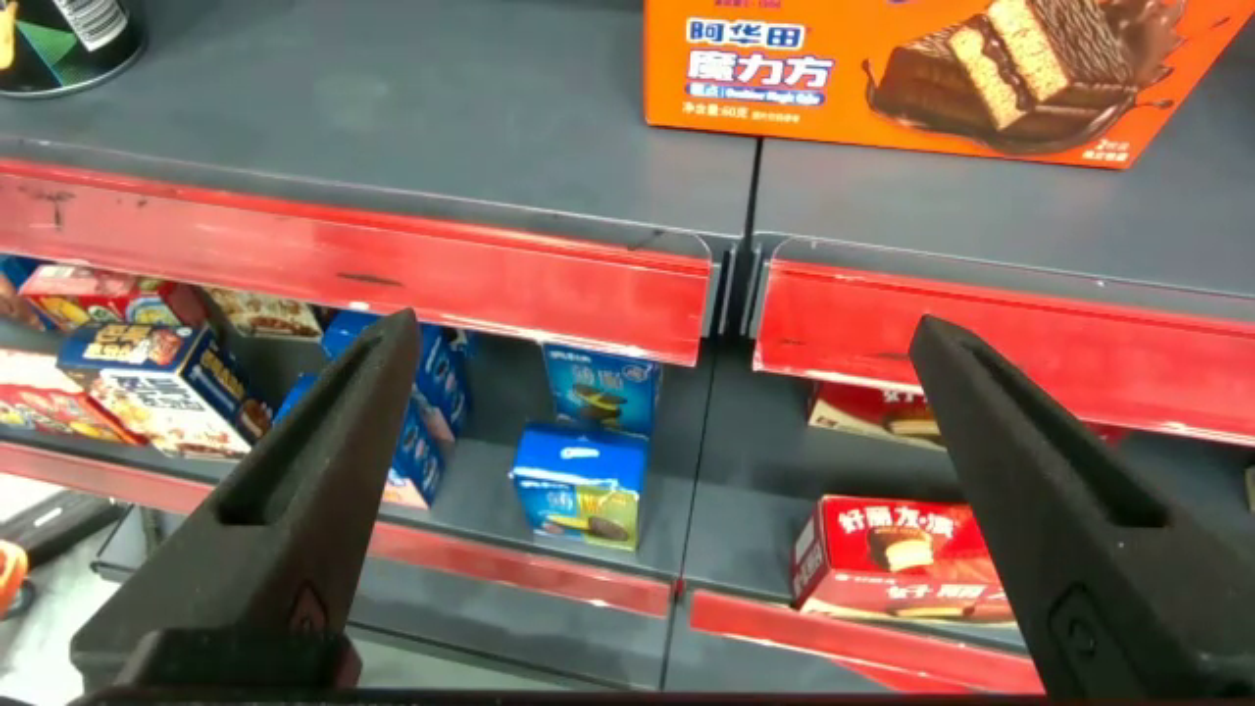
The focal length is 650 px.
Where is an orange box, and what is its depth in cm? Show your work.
Position in the image: (1016, 79)
Edge pixels: (646, 84), (1195, 84)
Size in pixels = 1195 - 646 = 549 px
Actual size ~ 17.2 cm
Depth = focal length * actual size / size in pixels = 650 * 17.2 / 549 = 20.4 cm
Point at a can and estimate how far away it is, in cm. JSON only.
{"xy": [71, 40], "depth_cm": 25.8}
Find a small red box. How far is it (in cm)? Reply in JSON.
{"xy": [891, 555], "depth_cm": 44.4}
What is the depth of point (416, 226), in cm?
22.6
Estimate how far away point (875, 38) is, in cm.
20.6
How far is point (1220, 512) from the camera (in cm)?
55.1
